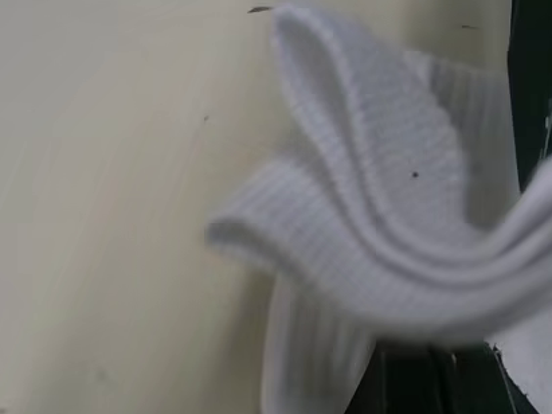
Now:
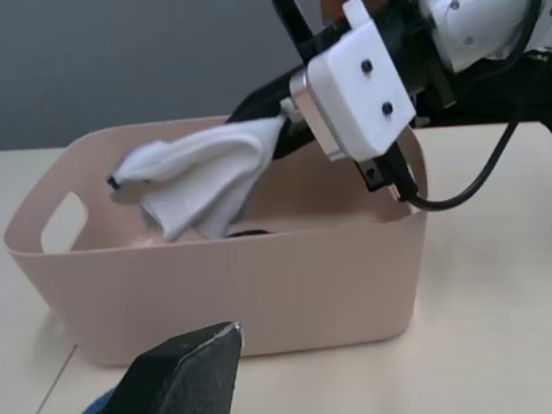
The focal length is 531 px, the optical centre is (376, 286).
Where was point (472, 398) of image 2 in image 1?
out of view
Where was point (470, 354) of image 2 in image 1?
out of view
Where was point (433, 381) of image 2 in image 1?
out of view
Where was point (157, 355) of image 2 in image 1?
on the gripper
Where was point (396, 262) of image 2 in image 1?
out of view
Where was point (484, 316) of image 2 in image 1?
out of view
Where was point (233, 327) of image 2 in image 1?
on the gripper
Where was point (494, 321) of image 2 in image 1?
out of view
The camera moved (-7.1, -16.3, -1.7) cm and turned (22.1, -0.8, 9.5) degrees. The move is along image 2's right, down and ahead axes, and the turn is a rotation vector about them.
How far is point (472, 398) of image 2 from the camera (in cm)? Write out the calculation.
Same point in image 1: out of view, so can't triangulate
Depth ~ 30.4 cm
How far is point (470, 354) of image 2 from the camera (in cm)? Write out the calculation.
Same point in image 1: out of view, so can't triangulate
Depth ~ 33.0 cm
